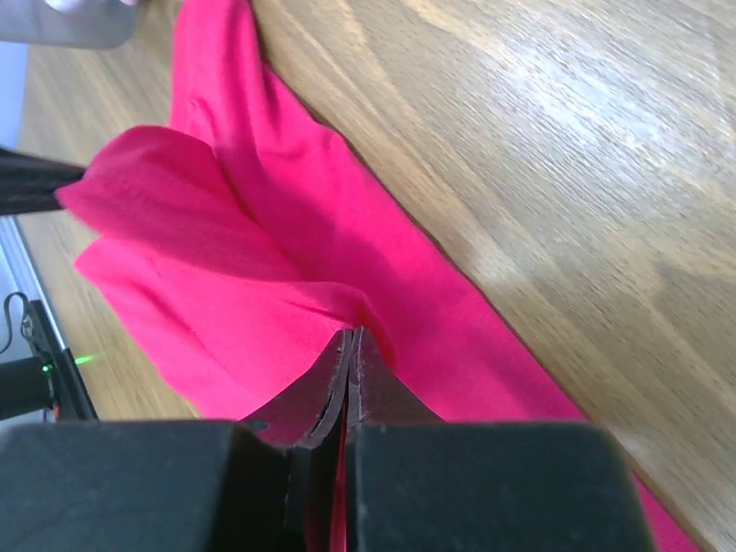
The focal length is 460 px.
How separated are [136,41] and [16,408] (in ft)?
1.36

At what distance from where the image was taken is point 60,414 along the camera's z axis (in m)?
0.52

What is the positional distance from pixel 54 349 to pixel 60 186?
1.500ft

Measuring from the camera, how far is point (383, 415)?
80 mm

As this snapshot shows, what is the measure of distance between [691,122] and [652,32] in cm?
2.8

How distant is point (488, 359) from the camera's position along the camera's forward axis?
0.17 m

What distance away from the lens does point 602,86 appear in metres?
0.13

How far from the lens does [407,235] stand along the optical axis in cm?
18.1

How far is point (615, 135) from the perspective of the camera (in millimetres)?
133

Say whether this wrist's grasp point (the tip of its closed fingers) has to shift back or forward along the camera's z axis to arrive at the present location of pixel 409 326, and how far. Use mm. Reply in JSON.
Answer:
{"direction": "forward", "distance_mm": 34}

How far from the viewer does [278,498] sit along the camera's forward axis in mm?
49

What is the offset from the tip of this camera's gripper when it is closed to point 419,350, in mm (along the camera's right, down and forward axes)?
(25, 9, 33)

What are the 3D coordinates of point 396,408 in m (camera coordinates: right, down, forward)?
(0.005, 0.024, 0.083)

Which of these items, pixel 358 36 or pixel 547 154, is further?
pixel 358 36

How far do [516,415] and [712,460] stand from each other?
56 millimetres

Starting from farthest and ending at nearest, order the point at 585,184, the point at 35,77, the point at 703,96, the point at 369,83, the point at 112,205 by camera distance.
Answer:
the point at 35,77
the point at 369,83
the point at 112,205
the point at 585,184
the point at 703,96

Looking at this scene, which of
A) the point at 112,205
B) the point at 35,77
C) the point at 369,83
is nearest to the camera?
the point at 112,205

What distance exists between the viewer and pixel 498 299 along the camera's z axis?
16.3 centimetres

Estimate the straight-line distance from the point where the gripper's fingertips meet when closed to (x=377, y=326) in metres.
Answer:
0.03

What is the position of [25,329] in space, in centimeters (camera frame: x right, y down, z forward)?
(-43.4, 6.3, 56.6)

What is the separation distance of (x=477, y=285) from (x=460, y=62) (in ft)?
0.26

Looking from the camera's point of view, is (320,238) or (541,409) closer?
(541,409)

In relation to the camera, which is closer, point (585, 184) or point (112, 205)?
point (585, 184)

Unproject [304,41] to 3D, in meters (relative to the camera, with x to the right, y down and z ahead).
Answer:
(-0.031, -0.110, 0.210)

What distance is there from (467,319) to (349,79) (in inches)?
4.48

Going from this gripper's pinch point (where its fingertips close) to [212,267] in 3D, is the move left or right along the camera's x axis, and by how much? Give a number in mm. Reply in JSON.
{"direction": "left", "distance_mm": 55}

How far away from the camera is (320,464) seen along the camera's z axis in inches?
2.16
